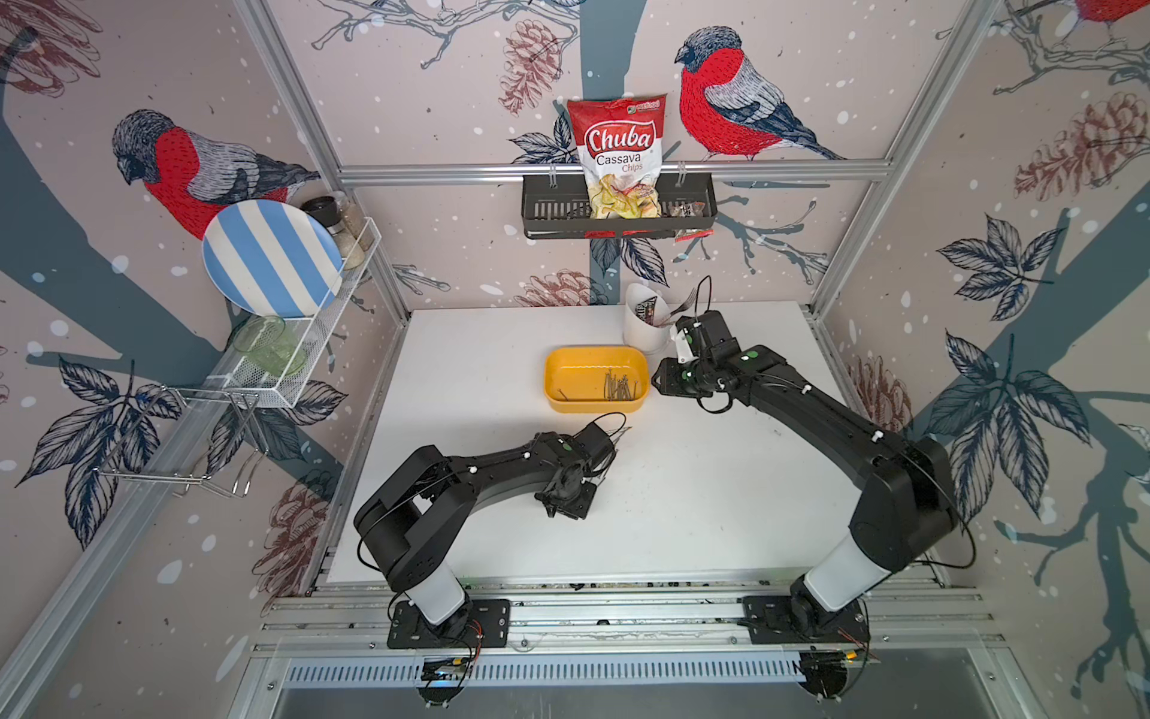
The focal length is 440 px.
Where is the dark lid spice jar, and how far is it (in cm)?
(326, 210), 80.9 cm
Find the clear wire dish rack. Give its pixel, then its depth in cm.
(190, 439), 58.2 cm
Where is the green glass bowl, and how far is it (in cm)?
(267, 344), 68.4 cm
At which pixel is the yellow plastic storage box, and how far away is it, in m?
(579, 380), 1.079 m
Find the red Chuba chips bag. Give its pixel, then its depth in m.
(619, 138), 0.813 m
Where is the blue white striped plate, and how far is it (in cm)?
(269, 258), 73.3 cm
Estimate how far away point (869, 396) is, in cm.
106.6
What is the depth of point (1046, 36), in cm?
64.0
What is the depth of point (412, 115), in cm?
89.4
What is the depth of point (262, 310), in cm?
71.8
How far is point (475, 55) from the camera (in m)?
0.806
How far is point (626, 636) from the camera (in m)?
0.739
